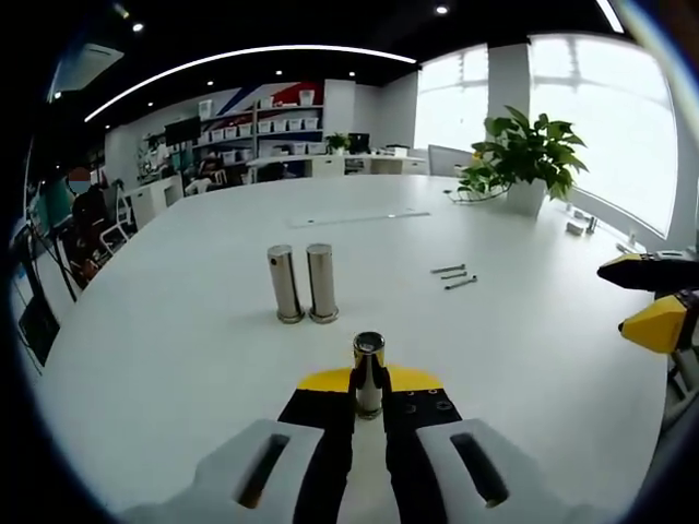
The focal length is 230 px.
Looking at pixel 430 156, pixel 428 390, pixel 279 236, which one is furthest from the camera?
pixel 430 156

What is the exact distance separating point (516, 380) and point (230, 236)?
1.429 ft

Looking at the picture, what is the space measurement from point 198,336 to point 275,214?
0.347 m

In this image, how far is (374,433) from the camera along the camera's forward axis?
0.359 feet

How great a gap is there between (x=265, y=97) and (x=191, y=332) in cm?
591.5

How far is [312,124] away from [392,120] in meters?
1.853

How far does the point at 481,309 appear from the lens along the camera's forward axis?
211 mm

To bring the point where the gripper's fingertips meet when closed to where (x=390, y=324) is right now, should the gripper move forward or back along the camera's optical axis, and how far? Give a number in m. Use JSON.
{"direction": "forward", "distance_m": 0.078}

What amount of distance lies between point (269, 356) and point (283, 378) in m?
0.024

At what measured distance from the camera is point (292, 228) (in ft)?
1.270

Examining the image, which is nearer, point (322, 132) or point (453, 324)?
point (453, 324)

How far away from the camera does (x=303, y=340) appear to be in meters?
0.174

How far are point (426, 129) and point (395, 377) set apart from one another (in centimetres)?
458.5

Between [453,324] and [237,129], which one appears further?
[237,129]

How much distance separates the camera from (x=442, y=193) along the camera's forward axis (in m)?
0.721

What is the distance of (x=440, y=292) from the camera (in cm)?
23.8

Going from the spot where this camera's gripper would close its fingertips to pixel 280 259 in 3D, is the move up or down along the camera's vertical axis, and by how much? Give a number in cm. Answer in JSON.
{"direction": "up", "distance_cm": 6.3}

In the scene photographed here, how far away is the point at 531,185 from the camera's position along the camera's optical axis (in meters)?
0.535

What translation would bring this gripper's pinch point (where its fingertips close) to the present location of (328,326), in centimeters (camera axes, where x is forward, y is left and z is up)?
(7.3, 3.3, 0.7)

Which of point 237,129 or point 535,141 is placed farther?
point 237,129

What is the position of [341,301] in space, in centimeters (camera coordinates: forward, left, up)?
(21.9, 2.1, -3.5)

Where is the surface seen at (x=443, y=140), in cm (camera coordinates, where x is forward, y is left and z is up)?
(333.4, -135.7, 211.5)

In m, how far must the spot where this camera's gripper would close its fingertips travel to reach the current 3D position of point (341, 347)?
0.058

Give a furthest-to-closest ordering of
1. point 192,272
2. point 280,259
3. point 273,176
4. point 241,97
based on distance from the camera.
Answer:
point 241,97 → point 273,176 → point 192,272 → point 280,259

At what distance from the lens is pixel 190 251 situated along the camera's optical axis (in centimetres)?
30.2

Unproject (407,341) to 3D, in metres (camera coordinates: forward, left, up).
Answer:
(0.177, -0.036, -0.061)

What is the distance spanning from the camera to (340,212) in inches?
18.67
